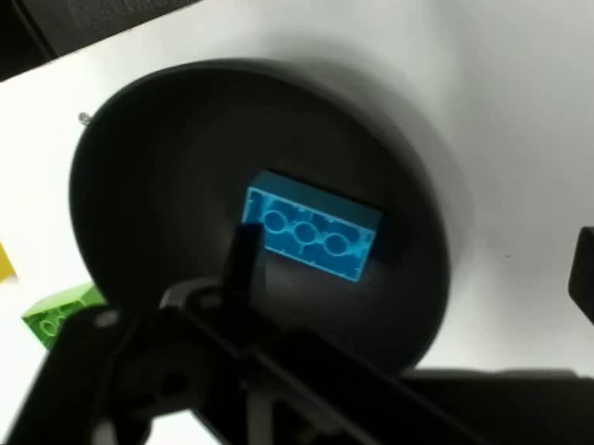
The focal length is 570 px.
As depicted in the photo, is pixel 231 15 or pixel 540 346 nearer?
pixel 231 15

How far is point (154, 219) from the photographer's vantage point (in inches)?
11.45

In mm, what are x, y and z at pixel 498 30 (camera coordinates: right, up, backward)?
(81, 77, -224)

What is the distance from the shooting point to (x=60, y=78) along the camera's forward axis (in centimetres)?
30.8

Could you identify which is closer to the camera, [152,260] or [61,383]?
[61,383]

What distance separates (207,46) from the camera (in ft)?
0.888

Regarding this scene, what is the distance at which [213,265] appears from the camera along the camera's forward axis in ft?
1.038

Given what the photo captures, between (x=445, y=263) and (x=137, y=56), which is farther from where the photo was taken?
(x=137, y=56)

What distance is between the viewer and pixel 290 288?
314mm

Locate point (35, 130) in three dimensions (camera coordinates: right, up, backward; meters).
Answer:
(-0.151, 0.053, -0.332)

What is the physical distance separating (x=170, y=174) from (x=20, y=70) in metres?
1.157

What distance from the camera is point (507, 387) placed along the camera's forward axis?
0.092 m

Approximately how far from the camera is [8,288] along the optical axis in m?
0.421

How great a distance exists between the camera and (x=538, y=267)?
0.272 metres

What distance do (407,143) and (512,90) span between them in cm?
5.1

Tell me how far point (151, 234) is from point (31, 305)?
0.606ft

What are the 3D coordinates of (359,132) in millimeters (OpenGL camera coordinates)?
(28, 40, -252)

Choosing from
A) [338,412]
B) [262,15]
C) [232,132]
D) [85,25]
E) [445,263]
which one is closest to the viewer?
[338,412]

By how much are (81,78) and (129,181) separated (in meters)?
0.075

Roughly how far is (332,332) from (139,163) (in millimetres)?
129

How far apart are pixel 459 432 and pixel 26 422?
0.060m

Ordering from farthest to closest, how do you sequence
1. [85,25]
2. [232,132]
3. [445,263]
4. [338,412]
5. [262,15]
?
[85,25] > [232,132] > [262,15] > [445,263] > [338,412]

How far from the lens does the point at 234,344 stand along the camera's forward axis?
0.099 metres
